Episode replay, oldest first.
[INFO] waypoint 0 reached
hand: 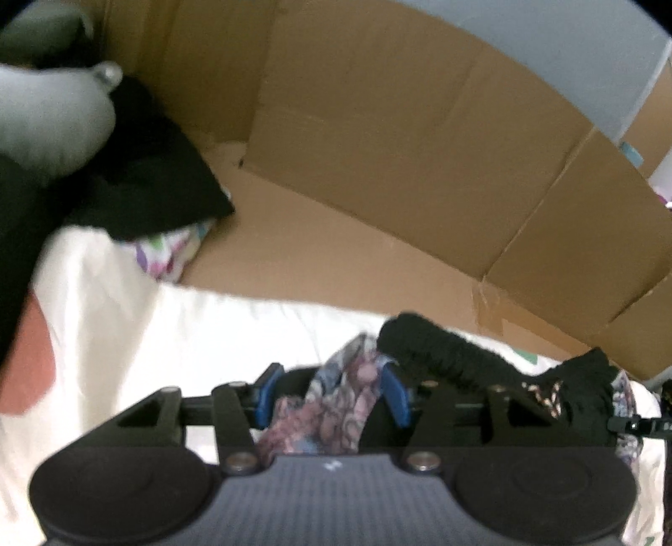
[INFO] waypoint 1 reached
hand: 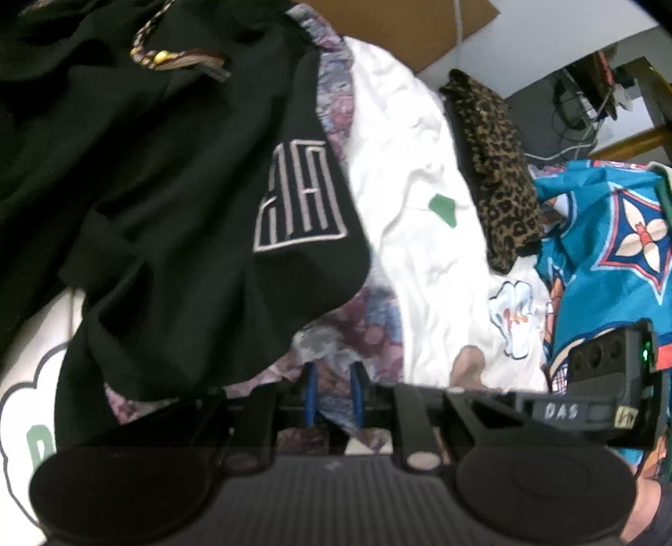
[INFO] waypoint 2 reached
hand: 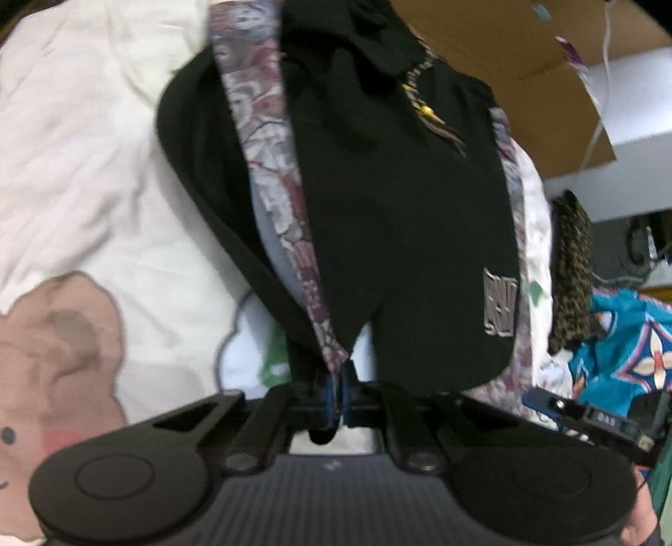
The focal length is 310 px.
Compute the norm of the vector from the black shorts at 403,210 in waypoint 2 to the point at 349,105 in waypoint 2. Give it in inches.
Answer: 3.7 in
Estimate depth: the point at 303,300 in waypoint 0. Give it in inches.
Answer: 10.1 in
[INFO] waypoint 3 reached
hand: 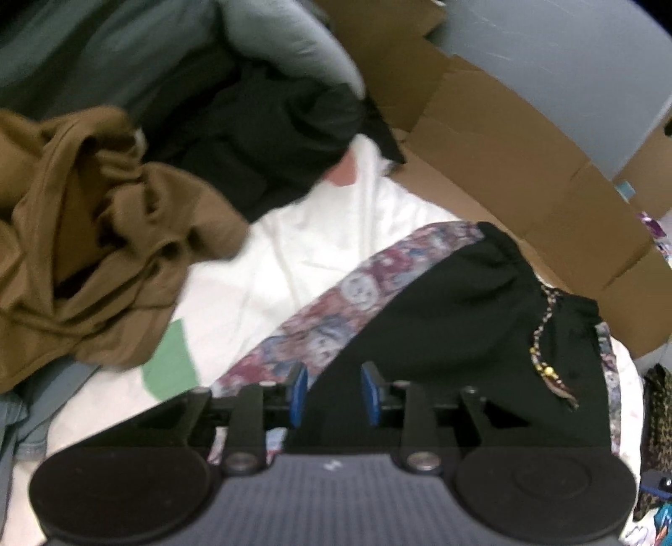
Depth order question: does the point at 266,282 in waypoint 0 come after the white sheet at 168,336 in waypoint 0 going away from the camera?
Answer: yep
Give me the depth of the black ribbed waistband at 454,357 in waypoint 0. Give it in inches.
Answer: 7.1 in
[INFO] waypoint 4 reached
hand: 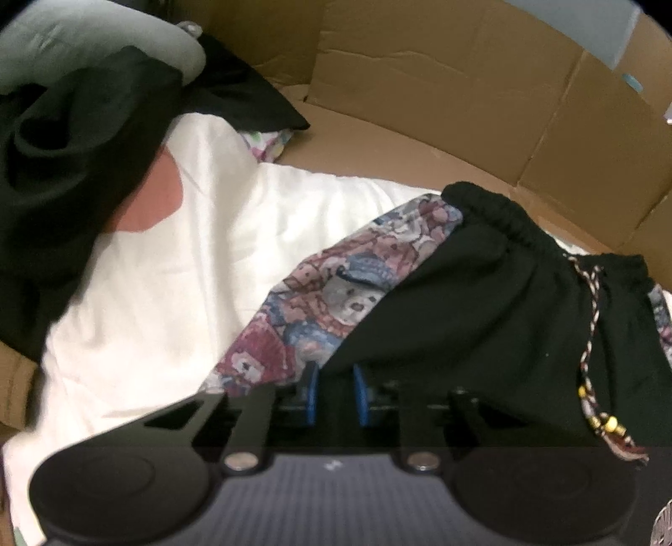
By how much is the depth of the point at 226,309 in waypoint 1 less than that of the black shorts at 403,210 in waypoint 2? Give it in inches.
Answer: 2.4 in
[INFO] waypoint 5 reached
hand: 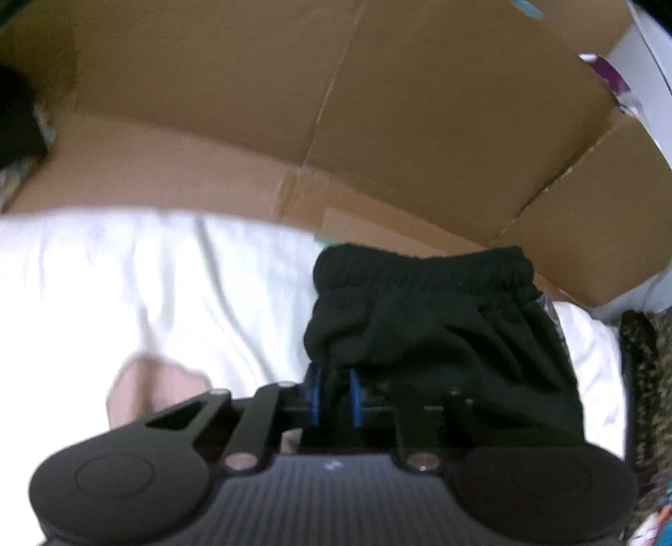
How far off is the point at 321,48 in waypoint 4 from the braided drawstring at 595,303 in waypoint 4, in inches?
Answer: 16.3 in
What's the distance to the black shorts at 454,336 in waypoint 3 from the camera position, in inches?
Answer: 12.1 in
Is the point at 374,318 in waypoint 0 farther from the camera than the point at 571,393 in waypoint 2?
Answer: nope
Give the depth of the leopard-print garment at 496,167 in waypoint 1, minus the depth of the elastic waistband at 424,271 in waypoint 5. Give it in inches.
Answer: 7.6 in
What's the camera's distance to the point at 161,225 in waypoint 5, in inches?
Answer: 7.2 in
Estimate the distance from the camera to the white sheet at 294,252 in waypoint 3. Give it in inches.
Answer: 11.6 in
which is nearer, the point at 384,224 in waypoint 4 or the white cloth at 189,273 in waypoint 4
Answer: the white cloth at 189,273 in waypoint 4
